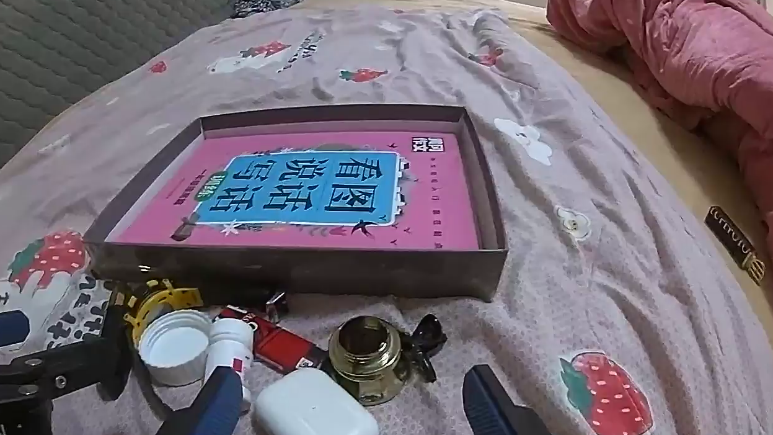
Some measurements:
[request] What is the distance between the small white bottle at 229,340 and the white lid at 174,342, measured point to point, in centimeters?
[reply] Roughly 5.4 centimeters in a straight line.
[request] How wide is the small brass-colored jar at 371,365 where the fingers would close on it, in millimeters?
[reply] Something like 36 millimeters.
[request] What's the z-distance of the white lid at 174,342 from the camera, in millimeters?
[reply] Approximately 220 millimeters.
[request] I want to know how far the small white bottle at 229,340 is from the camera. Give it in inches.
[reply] I'd estimate 7.7 inches.
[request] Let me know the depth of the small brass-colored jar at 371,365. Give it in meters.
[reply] Maybe 0.181 meters.
